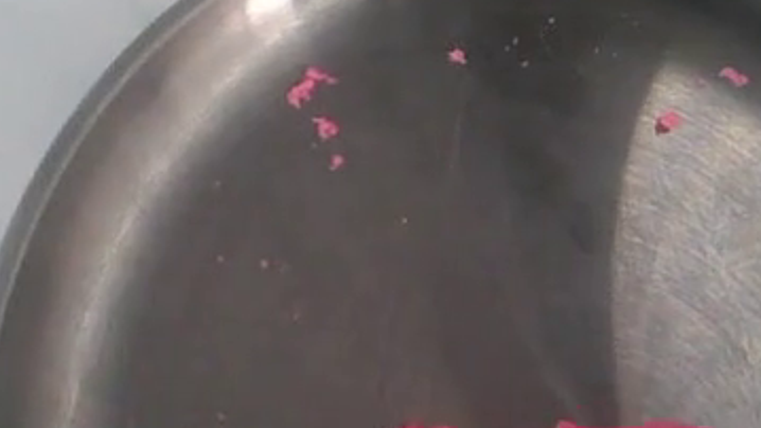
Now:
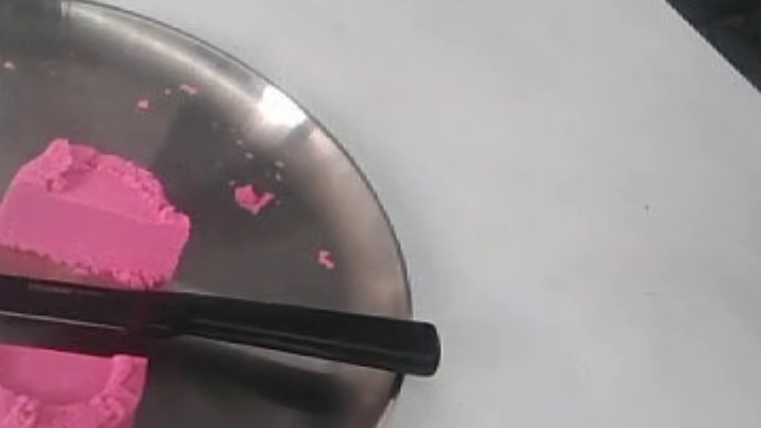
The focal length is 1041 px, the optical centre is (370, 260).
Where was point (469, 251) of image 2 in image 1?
out of view
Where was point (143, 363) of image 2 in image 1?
out of view
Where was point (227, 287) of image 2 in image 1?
out of view
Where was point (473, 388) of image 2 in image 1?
out of view
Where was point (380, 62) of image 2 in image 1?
out of view
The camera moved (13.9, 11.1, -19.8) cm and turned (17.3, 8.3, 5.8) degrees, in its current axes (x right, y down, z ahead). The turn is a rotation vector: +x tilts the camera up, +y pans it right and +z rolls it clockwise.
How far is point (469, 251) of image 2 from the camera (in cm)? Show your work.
Match in image 1: out of view, so can't triangulate
Estimated depth ~ 51.0 cm
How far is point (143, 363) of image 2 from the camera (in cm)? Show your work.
Match in image 1: out of view, so can't triangulate
Estimated depth ~ 35.0 cm
